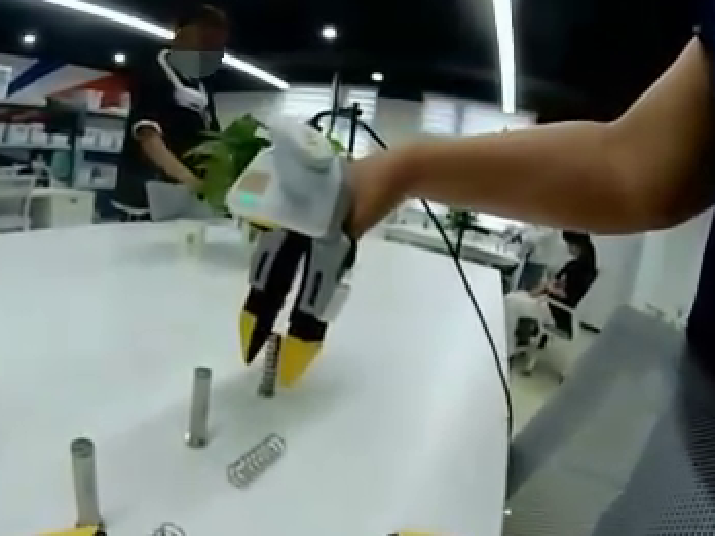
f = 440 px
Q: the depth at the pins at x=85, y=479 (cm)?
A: 15.4 cm
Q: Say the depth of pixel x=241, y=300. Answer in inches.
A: 25.3 in
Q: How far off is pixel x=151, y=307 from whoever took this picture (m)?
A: 0.534 m
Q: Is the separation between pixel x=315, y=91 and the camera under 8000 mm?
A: yep
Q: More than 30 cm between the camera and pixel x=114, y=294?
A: yep
